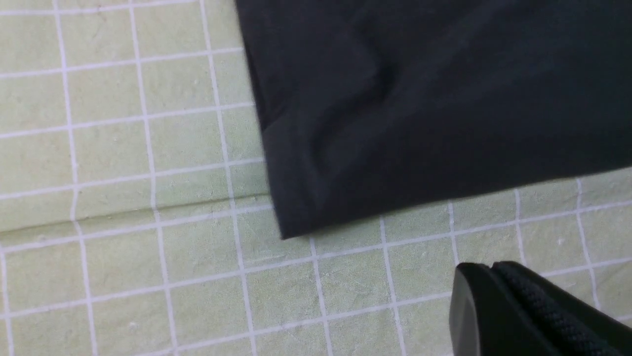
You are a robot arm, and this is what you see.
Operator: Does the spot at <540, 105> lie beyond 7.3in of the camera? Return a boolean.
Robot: True
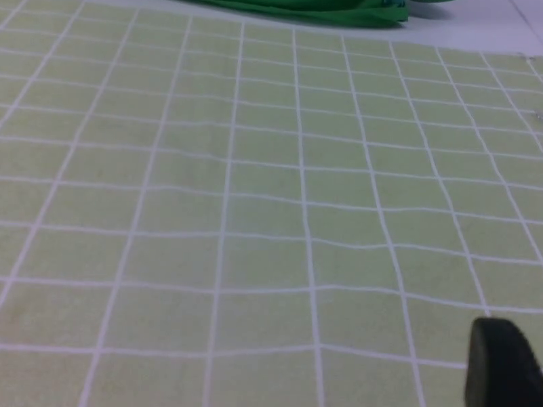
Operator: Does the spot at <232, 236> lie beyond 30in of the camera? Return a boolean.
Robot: False
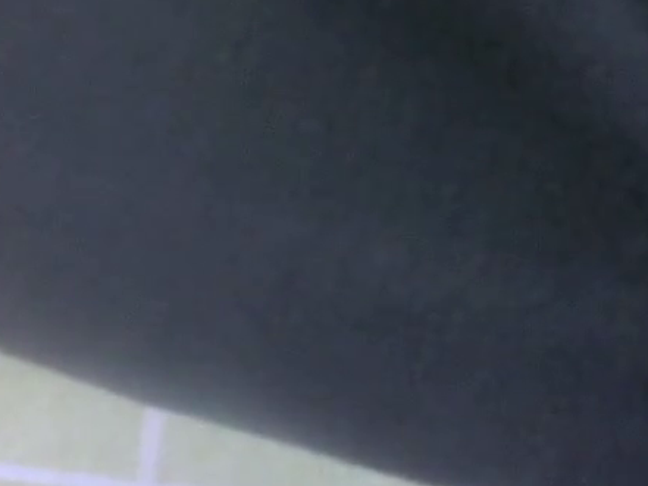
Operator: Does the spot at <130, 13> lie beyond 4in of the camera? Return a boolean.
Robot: True
